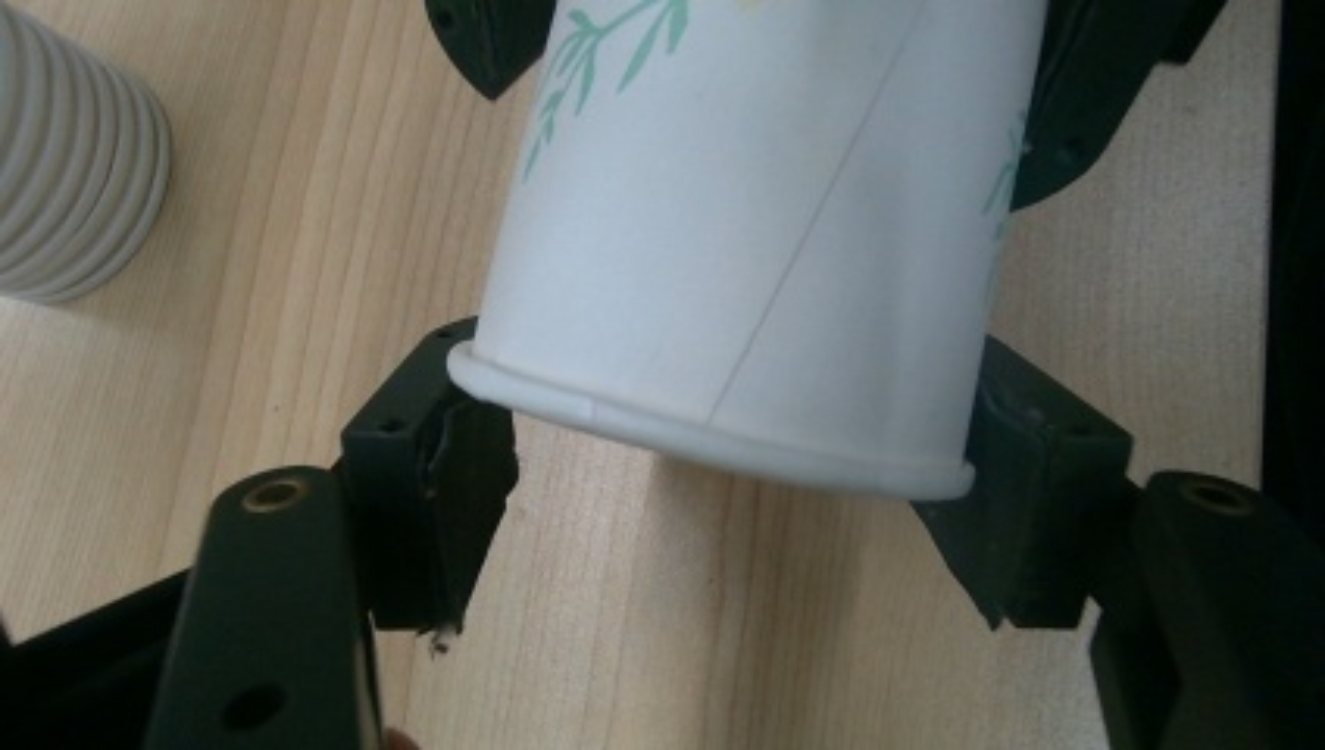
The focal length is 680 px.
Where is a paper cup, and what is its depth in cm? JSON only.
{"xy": [732, 320], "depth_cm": 6.1}
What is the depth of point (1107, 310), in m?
0.126
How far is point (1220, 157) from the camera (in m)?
0.126
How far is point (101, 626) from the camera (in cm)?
6.2
